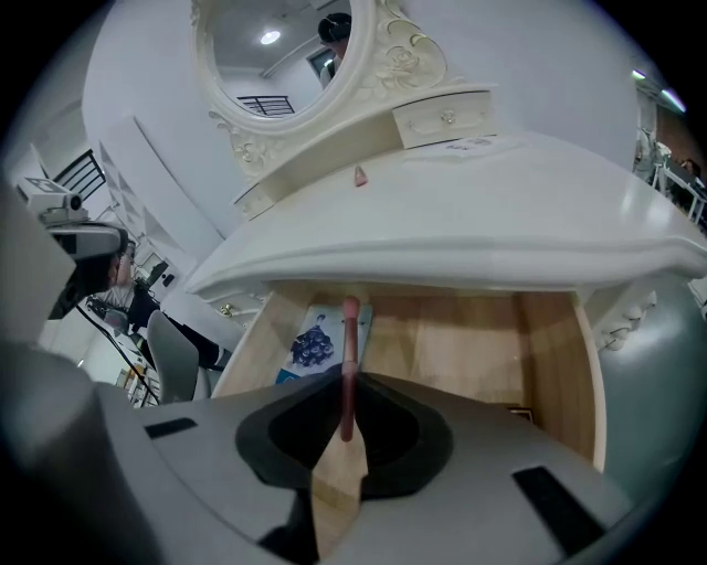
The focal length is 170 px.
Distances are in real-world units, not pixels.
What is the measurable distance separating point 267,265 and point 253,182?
417 mm

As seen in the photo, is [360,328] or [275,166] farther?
[275,166]

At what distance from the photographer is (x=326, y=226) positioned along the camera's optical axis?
12.1 centimetres

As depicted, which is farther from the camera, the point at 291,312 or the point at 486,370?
the point at 291,312

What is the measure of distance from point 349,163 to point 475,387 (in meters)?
0.50

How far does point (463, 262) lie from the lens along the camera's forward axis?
6.0 cm

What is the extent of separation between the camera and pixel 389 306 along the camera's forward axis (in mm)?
216

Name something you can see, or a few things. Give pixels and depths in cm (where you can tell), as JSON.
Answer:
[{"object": "thin pink stick", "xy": [349, 359], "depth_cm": 11.9}, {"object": "drawer", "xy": [552, 353]}, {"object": "blue-printed card", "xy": [316, 338], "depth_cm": 22.8}]

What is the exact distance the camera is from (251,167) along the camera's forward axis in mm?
446

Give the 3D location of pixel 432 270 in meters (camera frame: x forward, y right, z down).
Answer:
(0.070, 0.037, -0.009)

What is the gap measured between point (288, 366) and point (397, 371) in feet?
0.49

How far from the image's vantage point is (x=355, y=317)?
0.14m

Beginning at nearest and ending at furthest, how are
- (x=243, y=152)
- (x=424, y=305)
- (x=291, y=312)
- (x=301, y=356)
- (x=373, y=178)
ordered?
(x=373, y=178)
(x=424, y=305)
(x=301, y=356)
(x=291, y=312)
(x=243, y=152)

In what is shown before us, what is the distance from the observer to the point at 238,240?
33.6cm

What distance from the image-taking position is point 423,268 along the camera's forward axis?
72 millimetres

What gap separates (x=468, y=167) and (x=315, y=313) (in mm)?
260

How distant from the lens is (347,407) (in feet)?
0.34

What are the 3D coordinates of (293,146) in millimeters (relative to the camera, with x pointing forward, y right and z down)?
(374, -161, -419)
